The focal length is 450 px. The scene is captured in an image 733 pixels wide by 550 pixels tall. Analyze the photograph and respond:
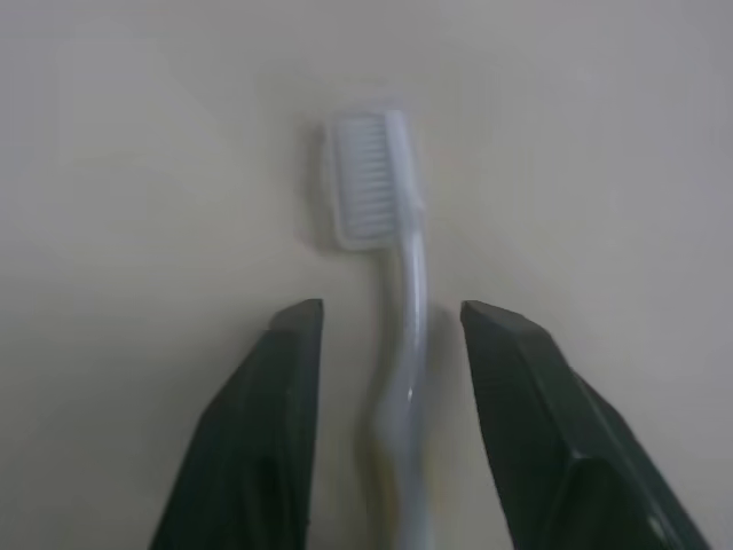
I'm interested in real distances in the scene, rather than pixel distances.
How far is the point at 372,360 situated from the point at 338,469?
0.076ft

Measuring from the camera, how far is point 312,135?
106 mm

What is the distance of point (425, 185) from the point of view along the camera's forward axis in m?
0.11

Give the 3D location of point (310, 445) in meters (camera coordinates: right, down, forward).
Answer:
(-0.009, 0.028, 0.075)

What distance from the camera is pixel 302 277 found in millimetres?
102

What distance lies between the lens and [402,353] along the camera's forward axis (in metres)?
0.10

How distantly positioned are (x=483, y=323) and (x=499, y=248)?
2.5cm

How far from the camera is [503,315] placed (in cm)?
8.8

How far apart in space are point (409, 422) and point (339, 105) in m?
0.07

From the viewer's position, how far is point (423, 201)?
10.5 centimetres

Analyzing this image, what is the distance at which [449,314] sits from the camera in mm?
100

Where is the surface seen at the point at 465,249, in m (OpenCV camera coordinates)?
(0.023, -0.006, 0.104)

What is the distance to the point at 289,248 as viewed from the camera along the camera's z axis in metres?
0.10

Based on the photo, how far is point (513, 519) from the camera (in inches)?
2.68

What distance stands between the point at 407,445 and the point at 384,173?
0.194 feet

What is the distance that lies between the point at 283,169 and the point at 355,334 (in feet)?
0.14

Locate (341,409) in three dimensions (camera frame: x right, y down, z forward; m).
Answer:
(-0.005, 0.028, 0.095)
